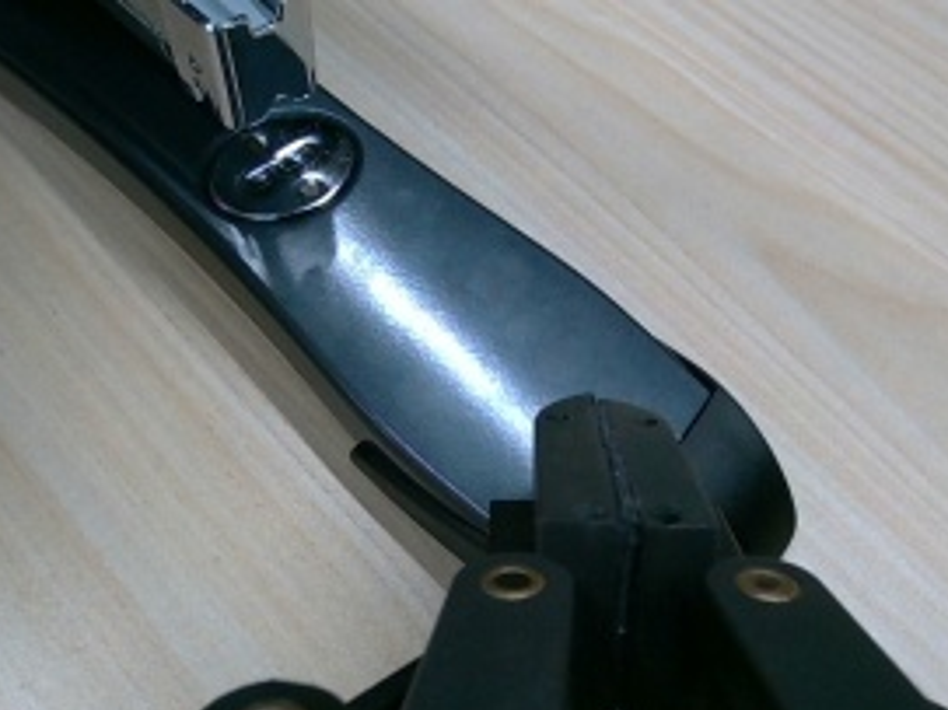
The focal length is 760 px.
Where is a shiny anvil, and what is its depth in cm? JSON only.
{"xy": [281, 166], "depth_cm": 13.3}
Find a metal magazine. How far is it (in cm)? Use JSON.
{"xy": [218, 43], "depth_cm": 11.7}
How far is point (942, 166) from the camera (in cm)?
18.3
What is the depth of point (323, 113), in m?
0.14
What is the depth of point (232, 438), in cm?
12.7
